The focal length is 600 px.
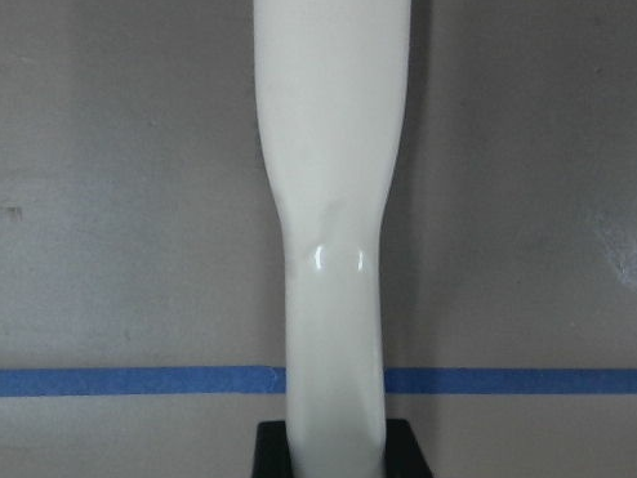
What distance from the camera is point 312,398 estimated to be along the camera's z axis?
14.4 cm

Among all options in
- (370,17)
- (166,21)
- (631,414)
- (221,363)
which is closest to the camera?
(370,17)

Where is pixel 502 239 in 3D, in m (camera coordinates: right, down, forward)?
(0.065, 0.000, 0.215)

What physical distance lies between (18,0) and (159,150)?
62 millimetres

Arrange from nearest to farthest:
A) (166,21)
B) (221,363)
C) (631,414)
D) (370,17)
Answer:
(370,17), (166,21), (221,363), (631,414)

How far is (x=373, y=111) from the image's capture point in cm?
15.0

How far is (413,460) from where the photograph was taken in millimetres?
136

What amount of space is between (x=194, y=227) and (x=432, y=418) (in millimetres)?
111

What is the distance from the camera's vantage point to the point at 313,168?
15.0 cm

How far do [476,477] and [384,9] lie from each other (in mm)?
172

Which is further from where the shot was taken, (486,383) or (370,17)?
(486,383)

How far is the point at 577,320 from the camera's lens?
0.735ft

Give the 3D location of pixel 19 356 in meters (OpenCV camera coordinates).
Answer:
(-0.102, 0.040, 0.199)

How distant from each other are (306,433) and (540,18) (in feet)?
0.510

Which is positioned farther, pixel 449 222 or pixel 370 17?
pixel 449 222

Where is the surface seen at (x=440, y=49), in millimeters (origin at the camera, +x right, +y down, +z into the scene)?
(40, -63, 202)

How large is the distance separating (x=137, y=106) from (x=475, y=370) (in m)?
0.150

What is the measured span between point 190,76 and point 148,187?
0.126ft

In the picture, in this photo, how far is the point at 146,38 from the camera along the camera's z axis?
0.188 m

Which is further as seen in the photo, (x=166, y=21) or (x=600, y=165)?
(x=600, y=165)

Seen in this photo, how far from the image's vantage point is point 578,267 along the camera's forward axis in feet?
0.724

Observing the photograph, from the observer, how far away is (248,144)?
0.198 metres

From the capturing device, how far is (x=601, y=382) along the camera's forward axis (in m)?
0.229
